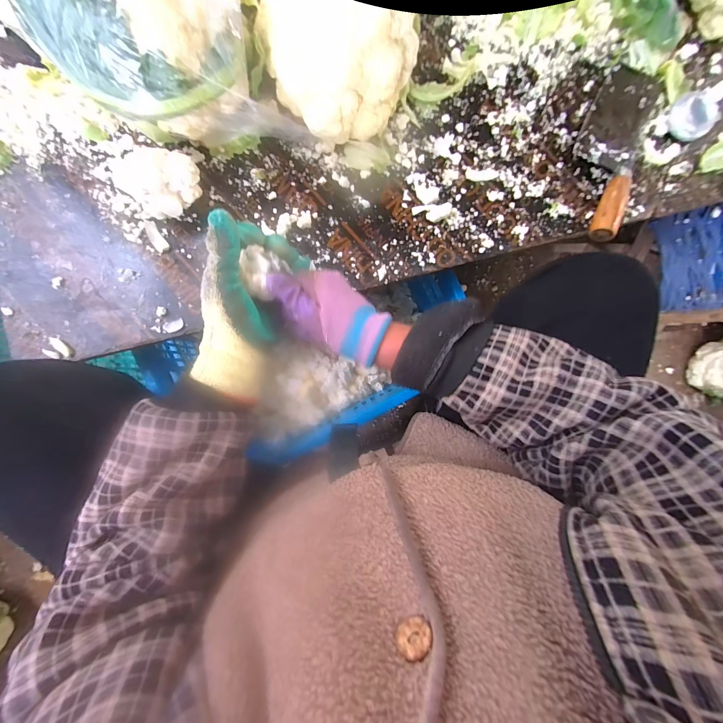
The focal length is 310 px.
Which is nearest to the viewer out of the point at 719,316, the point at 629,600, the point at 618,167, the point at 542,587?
the point at 629,600

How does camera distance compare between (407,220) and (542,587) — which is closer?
(542,587)

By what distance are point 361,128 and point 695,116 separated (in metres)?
0.52

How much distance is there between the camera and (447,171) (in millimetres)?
450

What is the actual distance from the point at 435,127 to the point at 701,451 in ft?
1.59

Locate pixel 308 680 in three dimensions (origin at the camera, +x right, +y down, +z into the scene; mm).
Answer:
(-23, 140, 137)

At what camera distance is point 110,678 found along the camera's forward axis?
0.18 m

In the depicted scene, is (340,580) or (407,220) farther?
(407,220)

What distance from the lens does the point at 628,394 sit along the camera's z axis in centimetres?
24.5

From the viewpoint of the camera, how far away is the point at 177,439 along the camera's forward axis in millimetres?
264

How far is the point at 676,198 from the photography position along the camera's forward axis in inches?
19.13

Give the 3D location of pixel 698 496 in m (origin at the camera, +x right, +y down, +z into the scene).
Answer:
(0.200, 0.080, 0.185)

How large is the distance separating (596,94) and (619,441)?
0.55m

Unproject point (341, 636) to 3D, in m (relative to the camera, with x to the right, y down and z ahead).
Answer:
(-0.010, 0.135, 0.153)

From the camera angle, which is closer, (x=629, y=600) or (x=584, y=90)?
(x=629, y=600)

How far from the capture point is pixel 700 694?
0.341ft

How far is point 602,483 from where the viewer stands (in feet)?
0.78

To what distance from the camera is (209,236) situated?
282 millimetres

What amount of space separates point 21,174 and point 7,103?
8.8 cm

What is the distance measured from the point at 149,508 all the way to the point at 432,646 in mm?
233

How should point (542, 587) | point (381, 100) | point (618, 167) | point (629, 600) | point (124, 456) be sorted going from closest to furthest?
1. point (629, 600)
2. point (542, 587)
3. point (124, 456)
4. point (381, 100)
5. point (618, 167)

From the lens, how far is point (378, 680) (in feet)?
0.47

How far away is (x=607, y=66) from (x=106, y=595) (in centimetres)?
88.5
